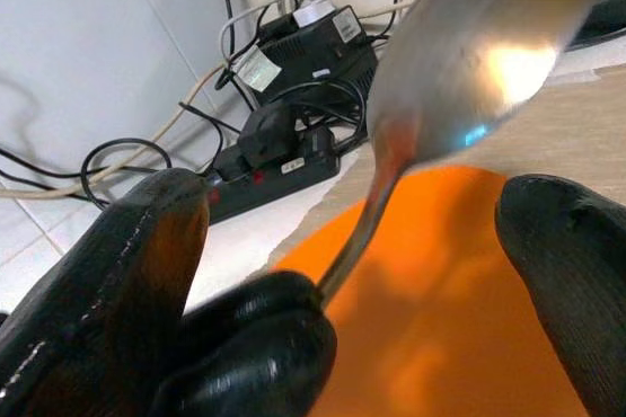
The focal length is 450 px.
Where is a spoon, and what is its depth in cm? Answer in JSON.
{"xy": [485, 17], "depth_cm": 9.0}
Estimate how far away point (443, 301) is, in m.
0.218
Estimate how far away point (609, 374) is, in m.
0.067
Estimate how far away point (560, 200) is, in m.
0.079
